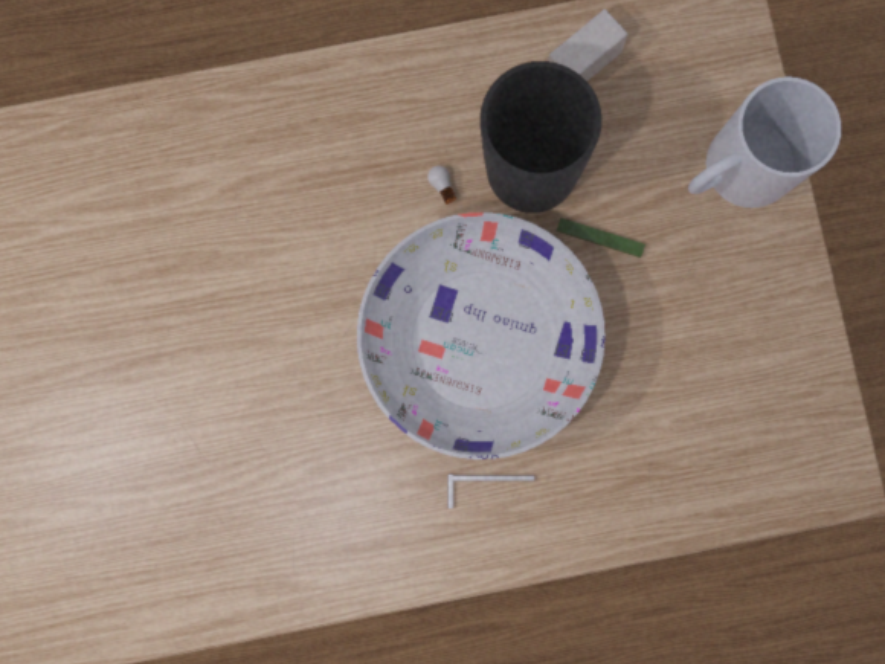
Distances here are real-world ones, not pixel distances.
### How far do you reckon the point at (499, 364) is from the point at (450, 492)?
about 118 millimeters

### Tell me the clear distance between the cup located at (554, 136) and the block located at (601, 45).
about 31 millimeters

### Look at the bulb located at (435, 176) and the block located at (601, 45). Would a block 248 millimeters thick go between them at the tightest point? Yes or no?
no

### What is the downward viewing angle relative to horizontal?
about 83 deg

